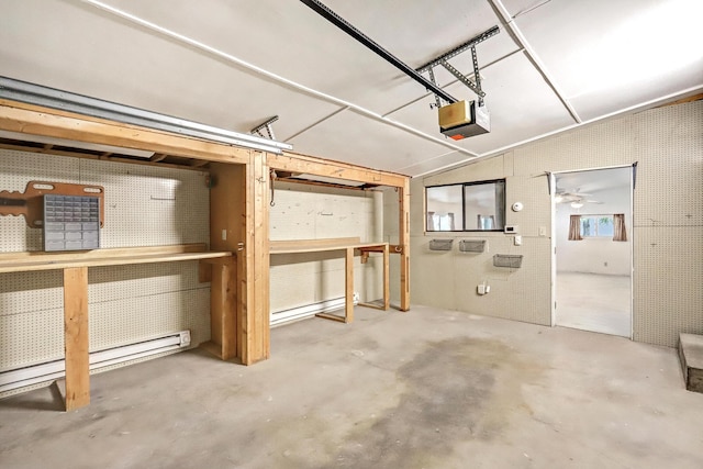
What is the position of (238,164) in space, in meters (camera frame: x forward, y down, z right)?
(3.01, -0.68, -1.09)

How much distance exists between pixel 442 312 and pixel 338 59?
400 cm

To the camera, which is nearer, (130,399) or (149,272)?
(130,399)

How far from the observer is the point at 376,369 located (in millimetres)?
2891

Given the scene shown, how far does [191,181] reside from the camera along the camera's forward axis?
3451mm

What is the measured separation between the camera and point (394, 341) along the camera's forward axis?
3.65m

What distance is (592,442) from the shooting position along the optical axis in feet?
6.16

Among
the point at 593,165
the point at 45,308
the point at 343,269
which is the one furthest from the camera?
the point at 343,269

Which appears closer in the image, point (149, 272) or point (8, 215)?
point (8, 215)

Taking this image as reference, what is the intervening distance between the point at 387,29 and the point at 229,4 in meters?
0.86

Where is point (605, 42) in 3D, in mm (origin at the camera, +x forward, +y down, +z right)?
(2158, -1329, 1758)

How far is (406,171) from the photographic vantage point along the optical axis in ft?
16.0

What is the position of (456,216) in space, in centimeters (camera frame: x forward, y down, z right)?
(1079, -61, 363)

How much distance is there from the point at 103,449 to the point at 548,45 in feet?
12.5

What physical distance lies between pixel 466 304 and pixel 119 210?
182 inches

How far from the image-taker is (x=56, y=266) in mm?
2121

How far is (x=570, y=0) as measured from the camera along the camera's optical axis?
175 cm

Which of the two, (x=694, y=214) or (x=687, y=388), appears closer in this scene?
(x=687, y=388)

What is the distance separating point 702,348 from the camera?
9.46 ft

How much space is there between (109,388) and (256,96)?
8.58 feet

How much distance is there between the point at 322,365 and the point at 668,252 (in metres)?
3.94

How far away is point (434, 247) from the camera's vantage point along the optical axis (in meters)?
5.14

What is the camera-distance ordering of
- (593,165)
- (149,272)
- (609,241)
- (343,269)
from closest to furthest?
(149,272)
(593,165)
(343,269)
(609,241)
